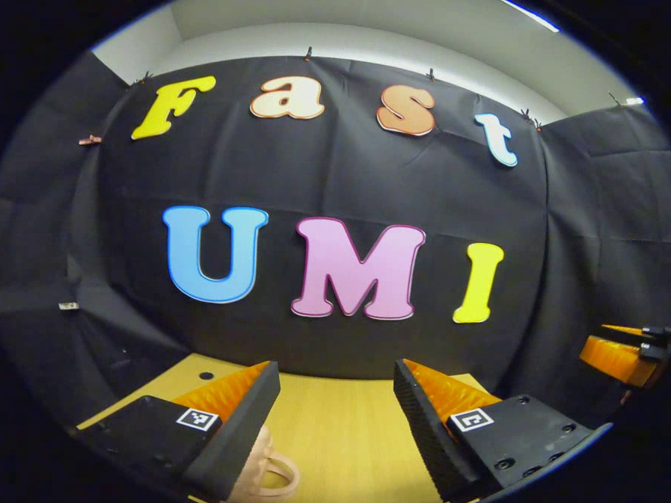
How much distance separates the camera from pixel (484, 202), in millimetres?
around 606mm
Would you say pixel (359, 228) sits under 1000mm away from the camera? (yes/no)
yes
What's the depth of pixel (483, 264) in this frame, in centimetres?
around 63.0cm
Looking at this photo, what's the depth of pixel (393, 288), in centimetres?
around 63.7cm
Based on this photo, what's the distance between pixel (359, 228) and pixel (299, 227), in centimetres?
around 15.6cm
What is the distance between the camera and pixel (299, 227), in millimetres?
around 624mm
